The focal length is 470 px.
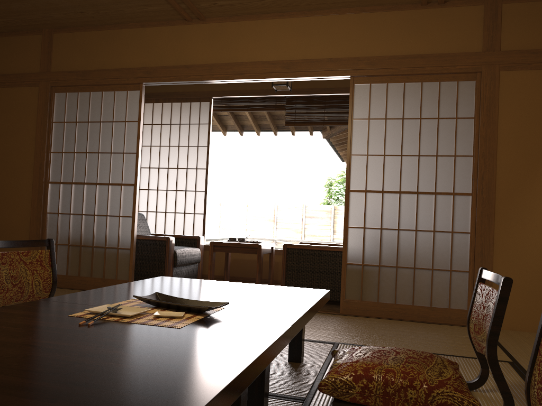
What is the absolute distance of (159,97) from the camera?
241 inches

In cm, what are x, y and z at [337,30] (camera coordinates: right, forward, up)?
(55, 387, 150)

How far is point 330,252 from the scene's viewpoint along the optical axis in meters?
4.16

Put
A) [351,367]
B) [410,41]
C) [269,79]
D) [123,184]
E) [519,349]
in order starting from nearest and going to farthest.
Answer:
[351,367] < [519,349] < [410,41] < [269,79] < [123,184]

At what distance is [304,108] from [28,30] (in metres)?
3.05

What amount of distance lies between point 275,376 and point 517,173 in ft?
8.15

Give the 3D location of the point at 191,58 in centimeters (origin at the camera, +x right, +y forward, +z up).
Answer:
(-71, 419, 137)

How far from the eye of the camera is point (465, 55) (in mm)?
3596

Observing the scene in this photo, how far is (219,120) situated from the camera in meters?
7.42

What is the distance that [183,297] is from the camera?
203 cm

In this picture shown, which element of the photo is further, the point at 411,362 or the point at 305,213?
the point at 305,213

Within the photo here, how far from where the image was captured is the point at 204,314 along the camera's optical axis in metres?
1.66

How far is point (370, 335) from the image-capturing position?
121 inches

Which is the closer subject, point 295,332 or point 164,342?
point 164,342

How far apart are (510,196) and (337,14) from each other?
1990mm

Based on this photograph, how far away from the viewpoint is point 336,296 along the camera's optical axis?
4.13 meters

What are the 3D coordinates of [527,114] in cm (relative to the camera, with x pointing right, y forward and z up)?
(191, 349, 73)

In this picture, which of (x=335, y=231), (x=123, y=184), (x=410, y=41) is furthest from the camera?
(x=335, y=231)

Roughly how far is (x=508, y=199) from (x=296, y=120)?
9.34 feet

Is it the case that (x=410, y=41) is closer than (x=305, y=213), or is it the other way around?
(x=410, y=41)

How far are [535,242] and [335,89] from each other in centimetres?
293

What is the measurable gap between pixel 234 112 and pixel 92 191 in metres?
2.82

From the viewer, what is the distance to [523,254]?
3.45m
